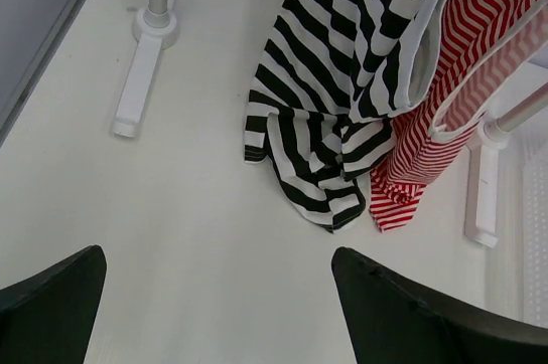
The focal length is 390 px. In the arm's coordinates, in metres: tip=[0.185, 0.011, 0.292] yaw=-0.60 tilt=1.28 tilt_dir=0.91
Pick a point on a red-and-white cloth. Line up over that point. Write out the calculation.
Red-and-white cloth: at (495, 14)
Where the gripper would land: (173, 332)
Error right in the picture ≈ 0.211 m
Error up in the picture ≈ 0.209 m
Picture right, in the arm's axes = (cos(yaw), sin(yaw)) = (cos(-0.60), sin(-0.60)) = (0.825, -0.565)
Picture up, in the arm's axes = (-sin(yaw), cos(yaw)) = (0.565, 0.825)
Move = error right × picture right + error up × picture up = 0.211 × (0.825, -0.565) + 0.209 × (0.565, 0.825) = (0.292, 0.053) m
Goal = tip + move = (0.185, 0.011) + (0.292, 0.053) = (0.477, 0.064) m
Distance to move = √(0.292² + 0.053²) = 0.297 m
Lined up to begin with (within 0.02 m)? 0.297 ≥ 0.02, so no
